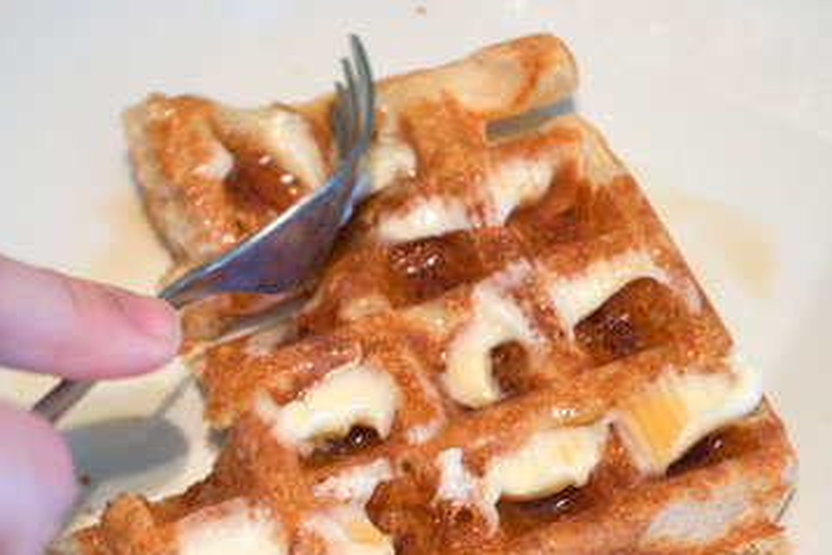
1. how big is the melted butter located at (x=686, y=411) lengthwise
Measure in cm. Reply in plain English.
The longest side of the melted butter located at (x=686, y=411) is approximately 2.4 cm.
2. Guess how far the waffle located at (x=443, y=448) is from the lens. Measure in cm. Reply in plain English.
The waffle located at (x=443, y=448) lies at roughly 29.3 cm from the camera.
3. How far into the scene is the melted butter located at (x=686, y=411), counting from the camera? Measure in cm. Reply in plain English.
From where the picture was taken, the melted butter located at (x=686, y=411) is about 30.0 cm away.
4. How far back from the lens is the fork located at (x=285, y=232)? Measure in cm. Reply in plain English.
The fork located at (x=285, y=232) lies at roughly 30.7 cm from the camera.
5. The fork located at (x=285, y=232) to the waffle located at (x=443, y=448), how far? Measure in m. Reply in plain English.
A straight line from the fork located at (x=285, y=232) to the waffle located at (x=443, y=448) would be 0.047 m long.
